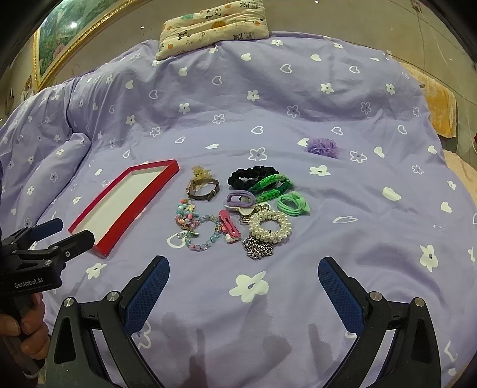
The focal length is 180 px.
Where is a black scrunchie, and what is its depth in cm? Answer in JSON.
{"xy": [255, 174], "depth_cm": 33.3}
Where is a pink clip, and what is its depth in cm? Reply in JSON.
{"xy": [224, 216], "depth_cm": 27.3}
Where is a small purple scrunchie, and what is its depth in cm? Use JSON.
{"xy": [320, 146], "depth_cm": 36.1}
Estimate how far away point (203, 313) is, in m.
0.160
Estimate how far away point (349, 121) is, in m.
0.456
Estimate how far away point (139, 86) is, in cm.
51.0
